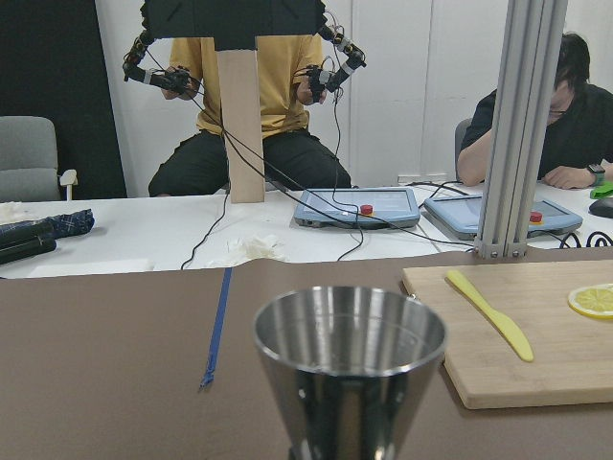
1. From where this photo was taken, how far away is pixel [221, 227] (inches)? Use a full sentence.
In camera coordinates, pixel [221, 227] has a depth of 42.3 inches.
2. How far are pixel [442, 49] and pixel [528, 154] from each other (inches)? Use a full sentence.
The straight-line distance between pixel [442, 49] and pixel [528, 154] is 80.3 inches.
3. Length of the straight line joining pixel [131, 147] and pixel [310, 286] (inches)? Use a full sentence.
A string stretched from pixel [131, 147] to pixel [310, 286] would measure 82.7 inches.
4. Which is nearer to us in this shot, pixel [442, 49] or pixel [310, 286]? Use a full sentence.
Of pixel [442, 49] and pixel [310, 286], nearest the camera position is pixel [310, 286].
5. At what distance from the camera does pixel [232, 82] appear (inches)? Use a full sentence.
The distance between the lens and pixel [232, 82] is 44.3 inches.
